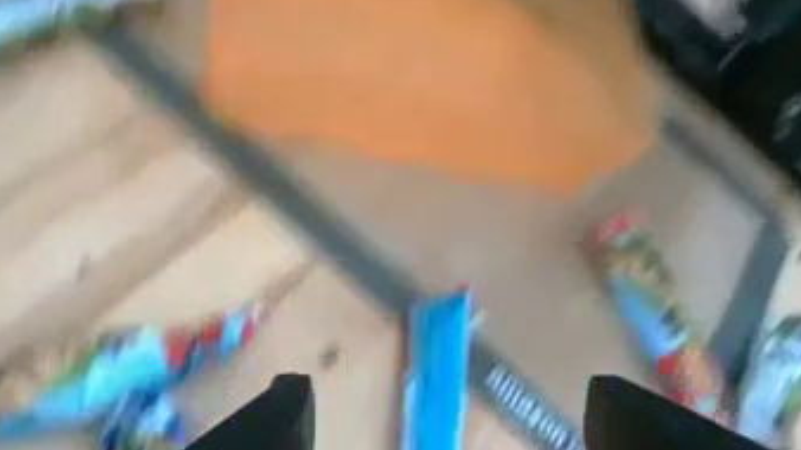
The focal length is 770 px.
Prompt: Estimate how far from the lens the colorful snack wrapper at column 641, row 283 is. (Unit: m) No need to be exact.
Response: 0.43 metres

